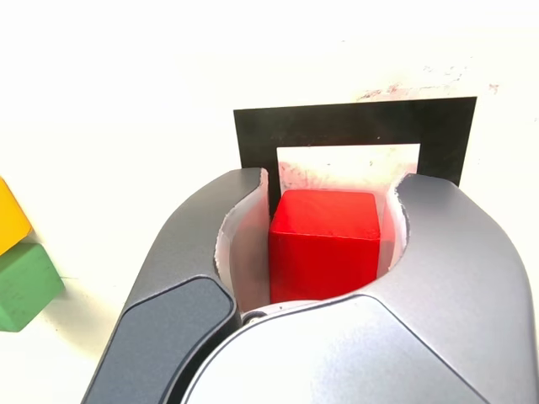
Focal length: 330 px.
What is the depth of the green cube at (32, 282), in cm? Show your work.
True span ≈ 4.8 cm
Edge pixels: (32, 243), (32, 318)
Span in the image = 318 - 243 = 75 px
Distance from the camera = focal length * true span / span in the image = 330 * 4.8 / 75 = 21.1 cm
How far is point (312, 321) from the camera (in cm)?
5.9
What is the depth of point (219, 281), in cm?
7.3
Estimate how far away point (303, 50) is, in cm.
12.8
